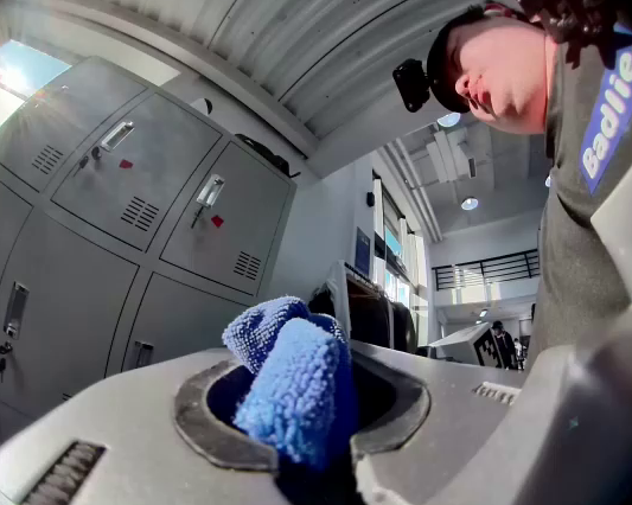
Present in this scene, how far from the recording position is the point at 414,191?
4.237 meters

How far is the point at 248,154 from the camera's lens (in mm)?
521

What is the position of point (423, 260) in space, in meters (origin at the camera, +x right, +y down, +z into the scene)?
(3.195, 0.224, 4.953)

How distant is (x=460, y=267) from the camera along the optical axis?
511.6cm

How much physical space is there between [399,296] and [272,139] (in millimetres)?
3571

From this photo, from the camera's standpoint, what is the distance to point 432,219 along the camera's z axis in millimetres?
5058

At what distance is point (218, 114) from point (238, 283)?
3.939 feet

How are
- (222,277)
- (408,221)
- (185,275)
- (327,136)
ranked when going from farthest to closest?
(408,221), (327,136), (222,277), (185,275)

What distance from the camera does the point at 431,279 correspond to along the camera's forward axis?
531.5 centimetres

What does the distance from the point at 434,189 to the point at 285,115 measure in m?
5.022

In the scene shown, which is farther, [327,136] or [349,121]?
[327,136]

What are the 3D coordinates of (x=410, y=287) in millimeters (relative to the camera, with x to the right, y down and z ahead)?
(2402, 874, 4265)

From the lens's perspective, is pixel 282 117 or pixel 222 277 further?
pixel 282 117

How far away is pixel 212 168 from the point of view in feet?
1.386

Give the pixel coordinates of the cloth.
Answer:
(294,388)

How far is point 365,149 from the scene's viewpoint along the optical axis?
127.0 cm

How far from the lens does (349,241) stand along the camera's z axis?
1730 millimetres

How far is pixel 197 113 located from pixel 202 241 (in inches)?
16.38
